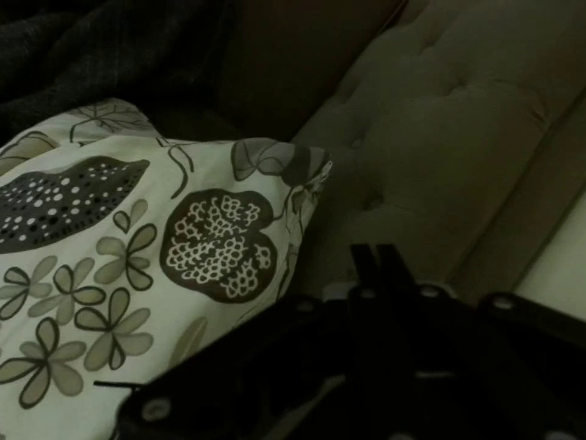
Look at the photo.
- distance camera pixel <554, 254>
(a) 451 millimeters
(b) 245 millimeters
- a
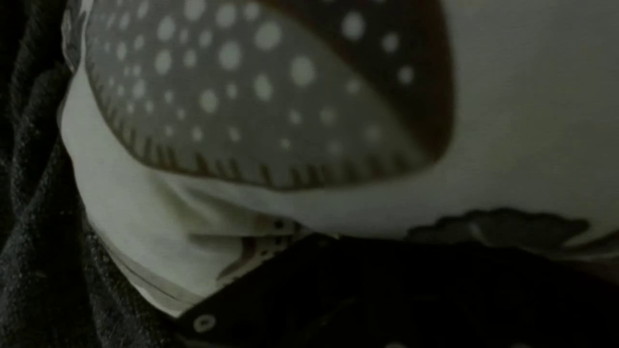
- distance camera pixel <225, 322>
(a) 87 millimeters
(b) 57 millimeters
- a
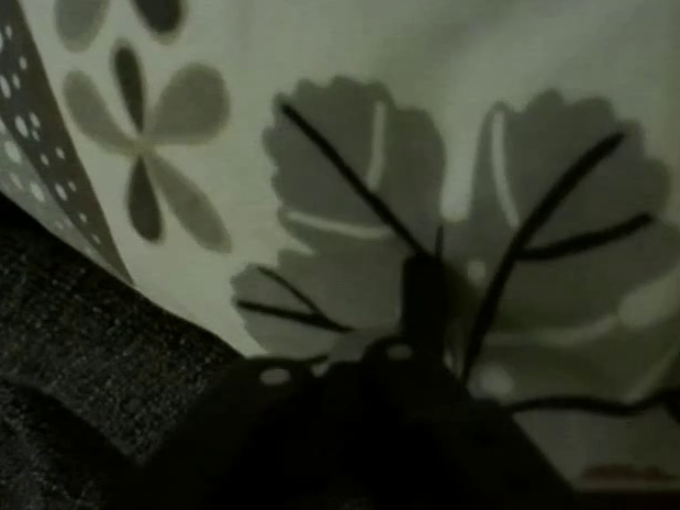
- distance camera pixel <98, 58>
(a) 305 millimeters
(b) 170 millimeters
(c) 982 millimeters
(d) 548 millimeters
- b
